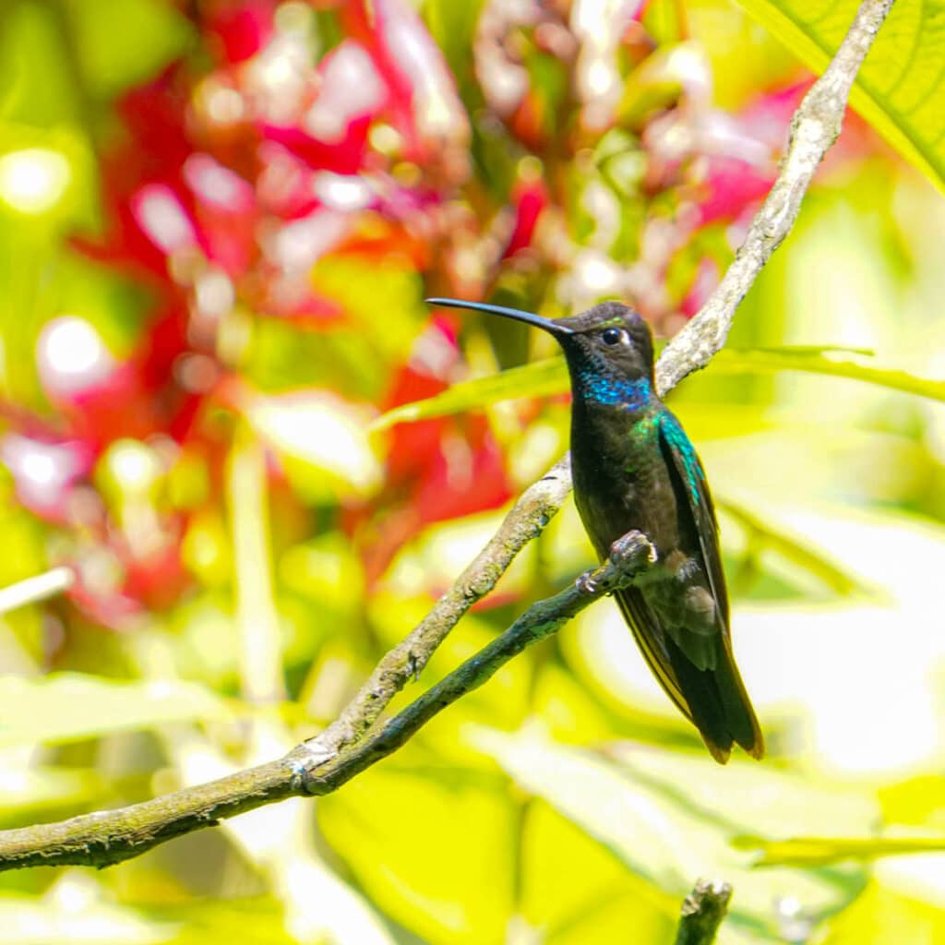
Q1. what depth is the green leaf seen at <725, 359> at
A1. Around 18.1 inches.

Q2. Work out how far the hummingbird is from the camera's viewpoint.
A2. Around 18.8 inches.

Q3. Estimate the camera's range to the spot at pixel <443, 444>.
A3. Around 24.5 inches.

